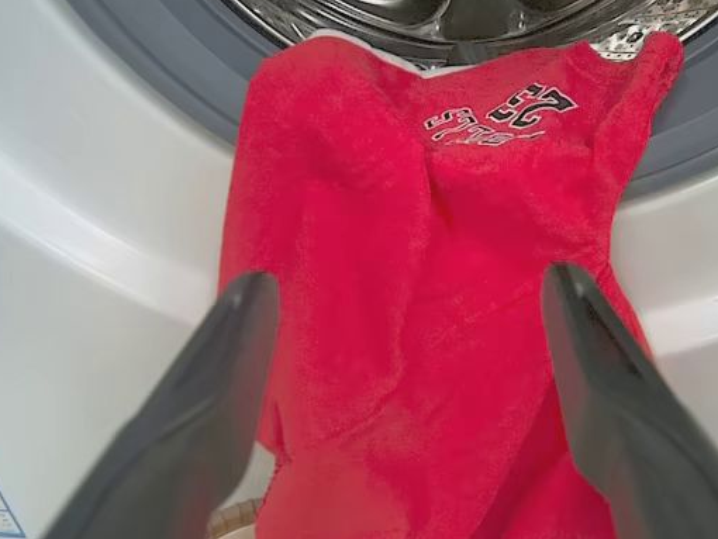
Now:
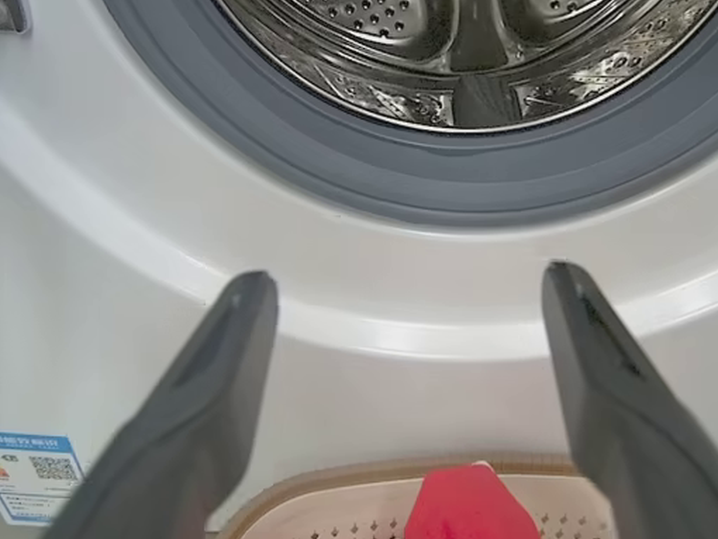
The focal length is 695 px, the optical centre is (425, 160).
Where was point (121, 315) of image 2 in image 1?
[32, 308]
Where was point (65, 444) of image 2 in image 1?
out of view
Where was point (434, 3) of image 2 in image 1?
out of view
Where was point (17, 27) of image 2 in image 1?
out of view
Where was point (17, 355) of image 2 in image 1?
out of view
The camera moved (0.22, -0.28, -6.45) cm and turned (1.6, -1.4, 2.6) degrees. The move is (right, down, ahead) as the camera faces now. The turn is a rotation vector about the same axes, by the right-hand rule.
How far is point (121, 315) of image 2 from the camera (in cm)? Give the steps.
Match in image 1: (32, 308)
Lens distortion: small
Corrected for the turn = (32, 308) rotated by (-1.6, 1.4, -2.6) degrees = (59, 344)
Shift in x = 59 - 121 = -62 px
Pixels from centre = 59 - 425 = -366 px
Depth = (focal length * move right - pixels from centre * move ahead) / shift = (695 * 0.22 - (-366) * (-6.45)) / (-62) = (152.9 - 2360.7) / (-62) = -2207.8 / (-62) = 35.6 cm
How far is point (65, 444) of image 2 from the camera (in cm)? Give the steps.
Match in image 1: out of view, so can't triangulate
Depth by eye ≈ 41.2 cm
